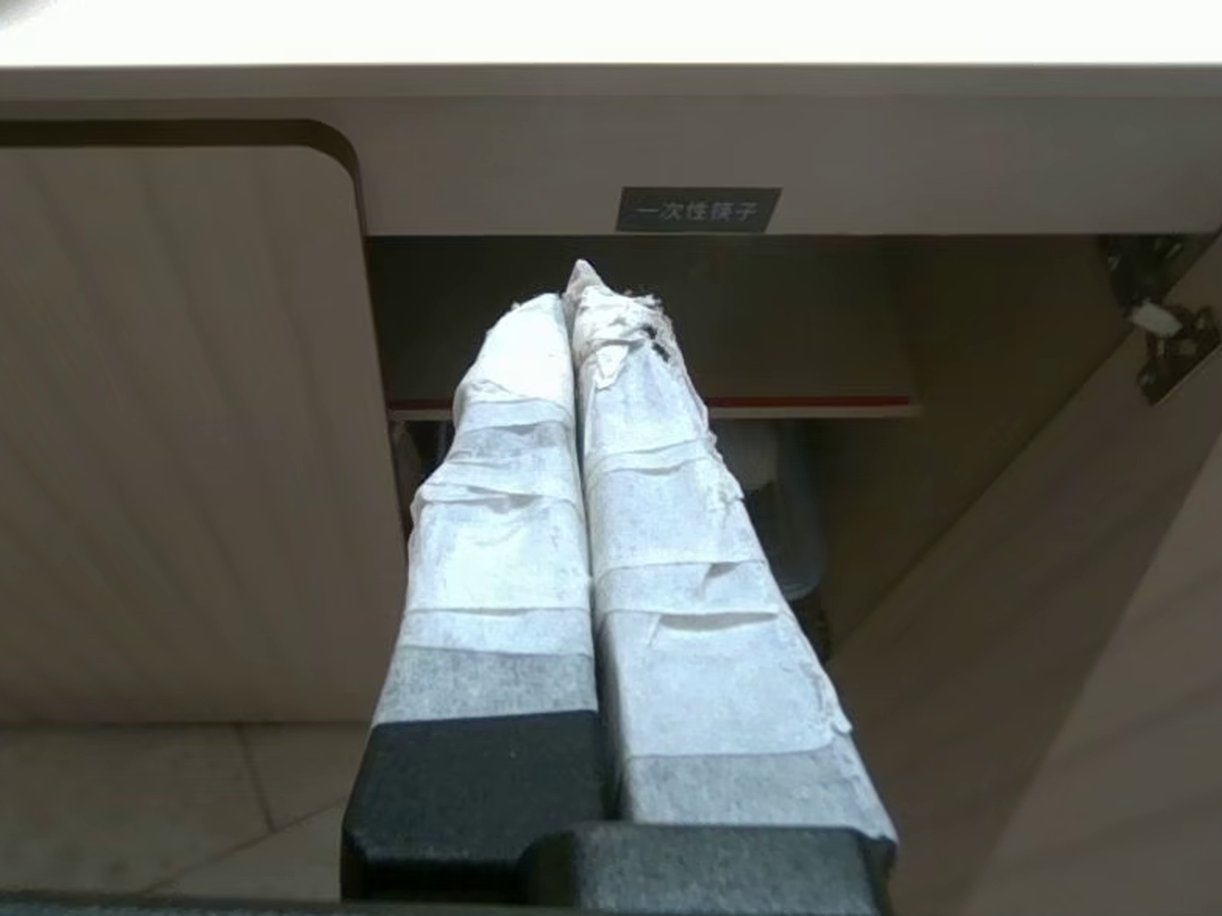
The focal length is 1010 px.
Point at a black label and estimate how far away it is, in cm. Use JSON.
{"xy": [698, 208], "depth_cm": 43.8}
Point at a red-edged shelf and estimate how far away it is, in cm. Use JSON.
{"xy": [812, 403], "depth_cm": 79.0}
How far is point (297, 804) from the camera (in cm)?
108.6
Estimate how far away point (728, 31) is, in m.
0.363
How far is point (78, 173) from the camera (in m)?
0.392
